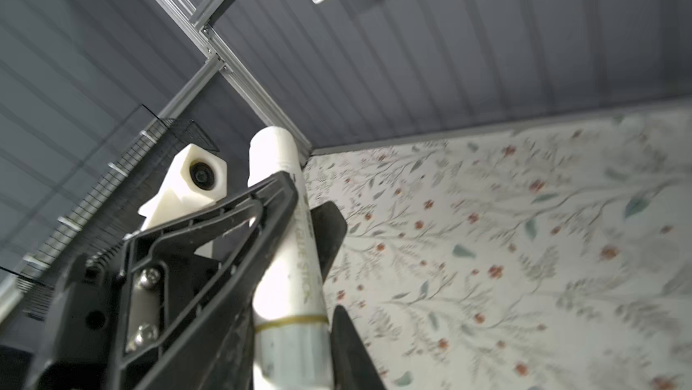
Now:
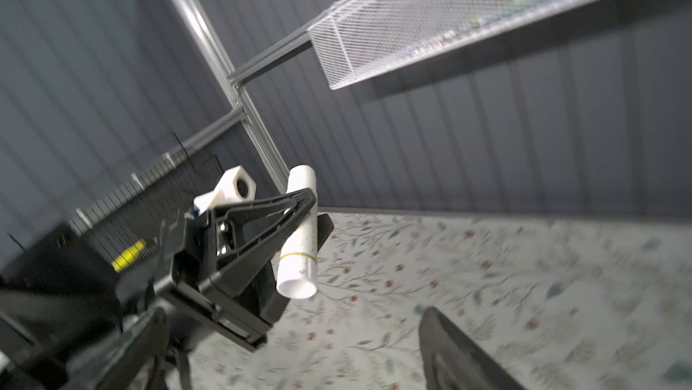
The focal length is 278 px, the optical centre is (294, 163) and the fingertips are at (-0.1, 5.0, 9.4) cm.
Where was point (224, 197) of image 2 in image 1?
[177, 199]
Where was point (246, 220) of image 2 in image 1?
[194, 246]
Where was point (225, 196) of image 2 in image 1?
[177, 196]
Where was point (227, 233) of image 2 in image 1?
[156, 286]
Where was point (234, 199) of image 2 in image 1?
[190, 200]
